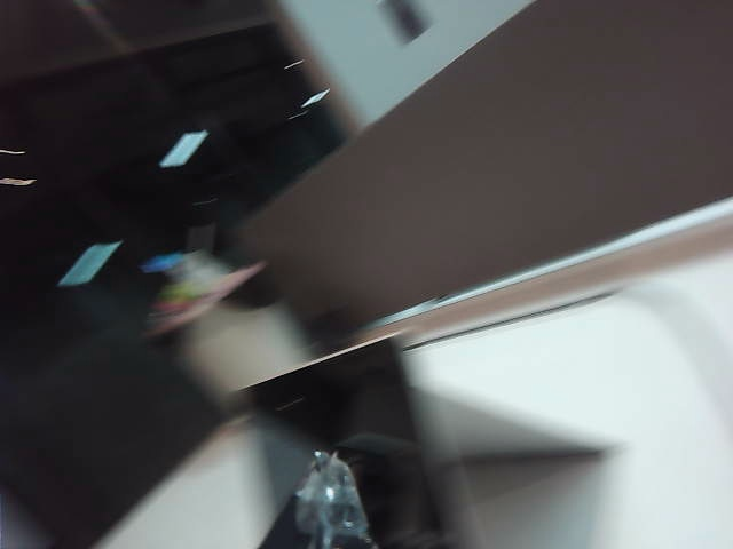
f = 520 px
How far away from the viewer does pixel [568, 415] sit in centimetres? No need to be exact.
approximately 46 cm
I'm trying to tell which is farther from the camera, pixel [583, 263] or pixel [621, 482].
pixel [583, 263]
Does pixel [460, 122] appear deeper in the image than pixel [624, 390]? True or false?
true
Of pixel [346, 279] and pixel [494, 164], is the latter farther from the camera? True or false?
false
Find the real distance, not the image one, between pixel [460, 122] and pixel [621, 482]. I need it in centimetres. No need to be exact.
approximately 51 cm
